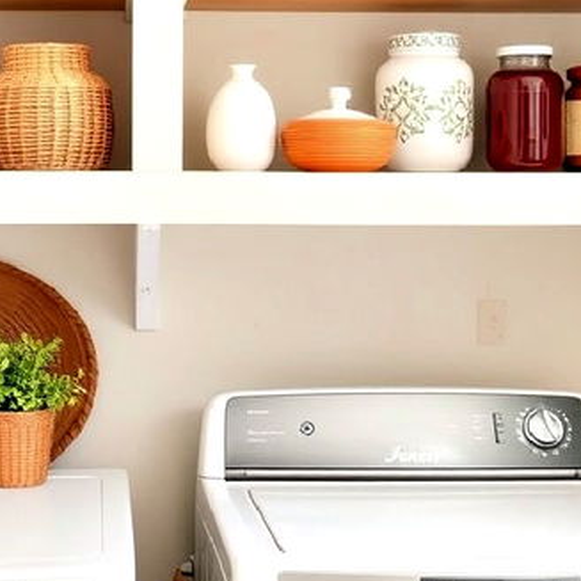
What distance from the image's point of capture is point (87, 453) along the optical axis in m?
2.38

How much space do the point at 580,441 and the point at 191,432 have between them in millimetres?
639

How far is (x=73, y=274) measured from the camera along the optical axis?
2.36 metres

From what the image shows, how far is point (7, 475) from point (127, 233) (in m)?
0.47

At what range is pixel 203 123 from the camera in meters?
2.35

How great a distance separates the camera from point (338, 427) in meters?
2.25

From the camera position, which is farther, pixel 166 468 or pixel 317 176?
pixel 166 468

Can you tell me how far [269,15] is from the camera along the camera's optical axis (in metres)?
2.35

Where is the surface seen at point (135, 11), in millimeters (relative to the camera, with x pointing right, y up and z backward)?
(-222, 402, -1982)

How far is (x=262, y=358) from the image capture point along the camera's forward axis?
95.0 inches

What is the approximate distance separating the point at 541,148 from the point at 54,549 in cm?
97

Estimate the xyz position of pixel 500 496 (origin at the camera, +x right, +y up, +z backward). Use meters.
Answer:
(0.32, -0.31, -2.18)

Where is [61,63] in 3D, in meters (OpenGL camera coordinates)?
(-0.34, 0.34, -2.03)

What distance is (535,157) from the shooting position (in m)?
2.20

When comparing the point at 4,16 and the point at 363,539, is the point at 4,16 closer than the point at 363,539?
No

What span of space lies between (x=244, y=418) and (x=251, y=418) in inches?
0.4

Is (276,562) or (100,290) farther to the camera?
(100,290)

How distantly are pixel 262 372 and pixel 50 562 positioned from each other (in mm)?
731

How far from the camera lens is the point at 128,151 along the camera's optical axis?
236 cm

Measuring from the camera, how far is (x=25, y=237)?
7.69ft

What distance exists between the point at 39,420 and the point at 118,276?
357 mm
